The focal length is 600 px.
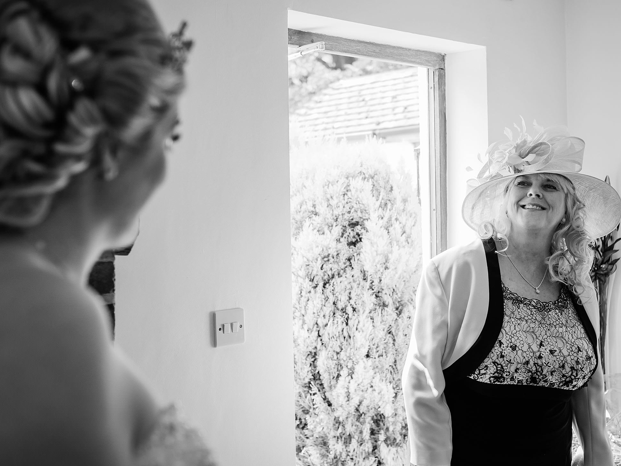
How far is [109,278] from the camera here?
3.04 ft

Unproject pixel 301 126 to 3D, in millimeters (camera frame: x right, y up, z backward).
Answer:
(-35, 400, -2250)

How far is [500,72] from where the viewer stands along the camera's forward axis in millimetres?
2328

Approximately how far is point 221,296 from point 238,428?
34 cm

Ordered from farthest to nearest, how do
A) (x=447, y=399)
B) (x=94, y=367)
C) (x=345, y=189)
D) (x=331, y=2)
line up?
(x=345, y=189)
(x=331, y=2)
(x=447, y=399)
(x=94, y=367)

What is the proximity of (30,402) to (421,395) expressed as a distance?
3.36 feet

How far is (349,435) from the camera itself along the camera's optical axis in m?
2.15

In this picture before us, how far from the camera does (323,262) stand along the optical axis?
2.14m

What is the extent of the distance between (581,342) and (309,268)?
3.01 ft

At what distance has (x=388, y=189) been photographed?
7.52 feet

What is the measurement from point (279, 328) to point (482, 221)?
658mm

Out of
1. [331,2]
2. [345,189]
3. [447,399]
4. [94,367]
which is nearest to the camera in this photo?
[94,367]

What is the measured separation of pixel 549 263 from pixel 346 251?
79 cm

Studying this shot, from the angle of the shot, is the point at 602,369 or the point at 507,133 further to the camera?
the point at 602,369

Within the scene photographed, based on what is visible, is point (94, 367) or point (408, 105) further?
point (408, 105)

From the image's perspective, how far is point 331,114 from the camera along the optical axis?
232 cm

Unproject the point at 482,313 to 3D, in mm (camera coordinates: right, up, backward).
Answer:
(422, -196, -1475)

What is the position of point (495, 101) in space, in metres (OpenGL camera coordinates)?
(0.71, 0.51, -2.31)

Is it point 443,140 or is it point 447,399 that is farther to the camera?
point 443,140

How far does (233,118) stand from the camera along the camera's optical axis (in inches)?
59.3

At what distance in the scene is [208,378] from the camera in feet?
4.80

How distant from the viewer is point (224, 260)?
4.92 feet

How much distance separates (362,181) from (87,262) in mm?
1573
